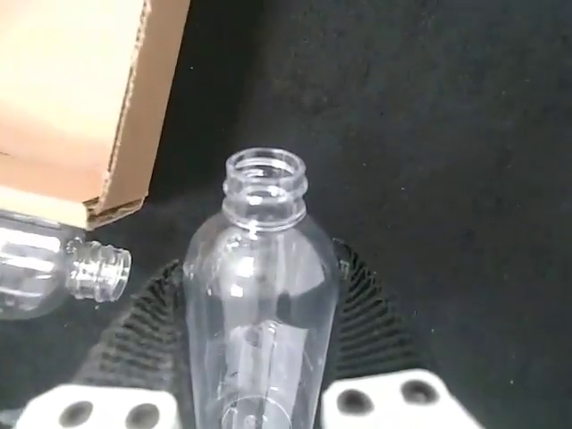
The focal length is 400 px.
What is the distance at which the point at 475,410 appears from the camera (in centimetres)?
17.8

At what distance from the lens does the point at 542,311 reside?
0.570 ft

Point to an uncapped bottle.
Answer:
(259, 303)

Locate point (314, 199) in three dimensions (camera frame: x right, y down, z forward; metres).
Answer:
(0.014, -0.004, 0.166)

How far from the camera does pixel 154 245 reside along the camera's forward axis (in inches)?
6.53

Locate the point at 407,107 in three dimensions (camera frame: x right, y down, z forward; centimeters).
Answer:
(5.1, -4.1, 16.3)

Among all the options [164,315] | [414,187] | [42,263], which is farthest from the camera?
[414,187]

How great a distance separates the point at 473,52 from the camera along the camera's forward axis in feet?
0.529

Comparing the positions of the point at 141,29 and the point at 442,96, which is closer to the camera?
the point at 141,29

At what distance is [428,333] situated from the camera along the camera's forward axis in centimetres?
17.3

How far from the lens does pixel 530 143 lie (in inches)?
6.53

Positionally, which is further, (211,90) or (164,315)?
(211,90)

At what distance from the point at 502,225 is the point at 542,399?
3.16 inches

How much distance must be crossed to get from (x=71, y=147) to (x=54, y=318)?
0.233 ft

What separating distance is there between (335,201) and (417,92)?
0.177 ft

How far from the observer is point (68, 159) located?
6.21 inches

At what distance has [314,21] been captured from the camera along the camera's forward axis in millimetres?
158
